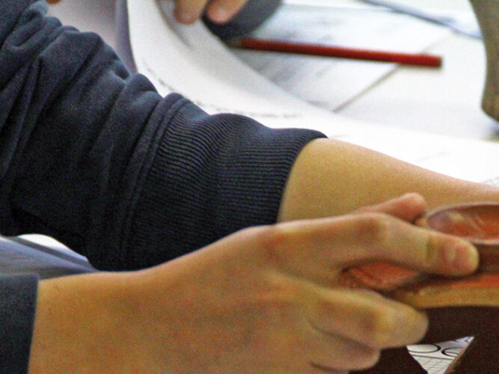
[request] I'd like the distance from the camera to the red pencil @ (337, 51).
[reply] 4.1 feet
